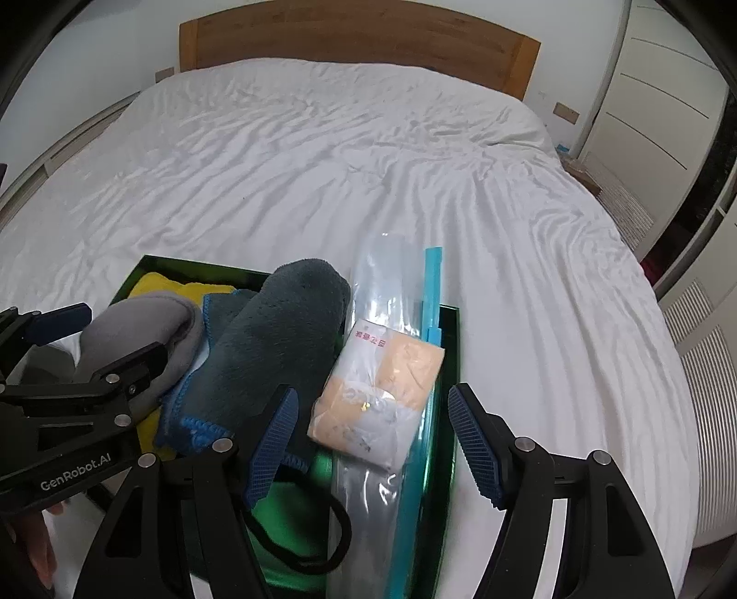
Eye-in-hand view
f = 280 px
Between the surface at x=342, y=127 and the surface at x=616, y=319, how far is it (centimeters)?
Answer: The distance is about 45.4 centimeters.
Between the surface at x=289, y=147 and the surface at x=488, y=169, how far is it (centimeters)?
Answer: The distance is about 28.6 centimeters.
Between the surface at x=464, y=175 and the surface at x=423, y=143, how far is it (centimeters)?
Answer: The distance is about 11.5 centimeters.
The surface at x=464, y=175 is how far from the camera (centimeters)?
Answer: 32.9 centimeters or so.
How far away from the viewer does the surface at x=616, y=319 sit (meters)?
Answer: Somewhere near 0.191 meters.
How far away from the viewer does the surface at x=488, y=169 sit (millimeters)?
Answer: It's roughly 364 millimeters from the lens.
